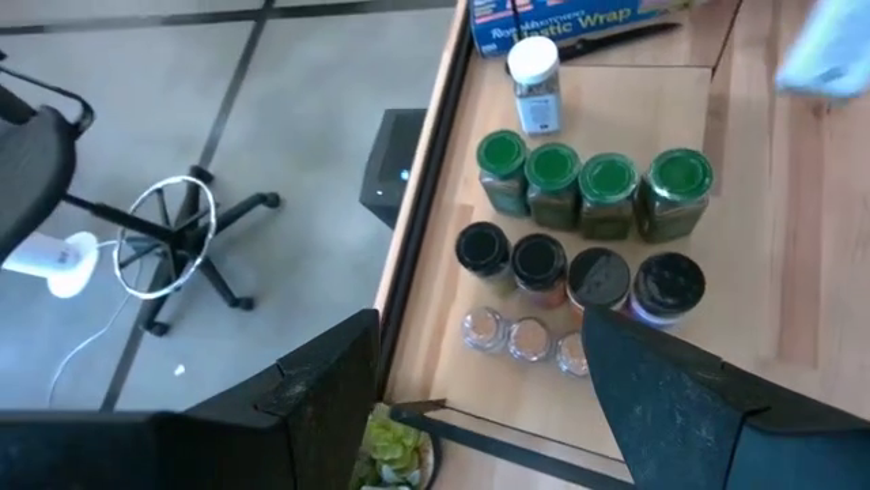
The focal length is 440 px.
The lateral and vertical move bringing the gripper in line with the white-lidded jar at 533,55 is 7.7 centimetres right and 8.5 centimetres up.
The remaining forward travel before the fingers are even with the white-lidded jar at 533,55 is 34.4 centimetres.
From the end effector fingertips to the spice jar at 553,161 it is 28.4 centimetres.
